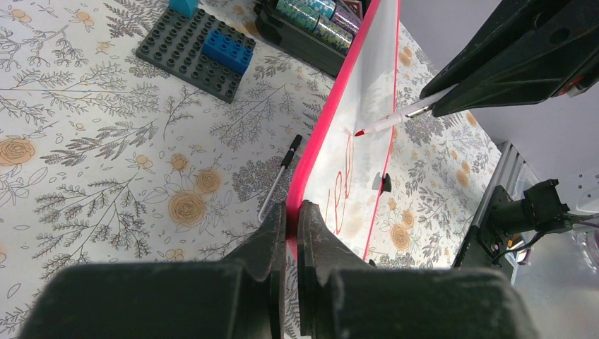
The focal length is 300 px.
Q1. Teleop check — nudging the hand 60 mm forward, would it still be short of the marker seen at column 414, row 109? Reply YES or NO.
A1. YES

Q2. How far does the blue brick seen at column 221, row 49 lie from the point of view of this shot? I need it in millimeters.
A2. 403 mm

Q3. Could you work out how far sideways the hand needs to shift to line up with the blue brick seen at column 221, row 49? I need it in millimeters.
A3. 104 mm to the left

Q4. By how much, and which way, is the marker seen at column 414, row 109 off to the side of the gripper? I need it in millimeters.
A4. 84 mm to the right

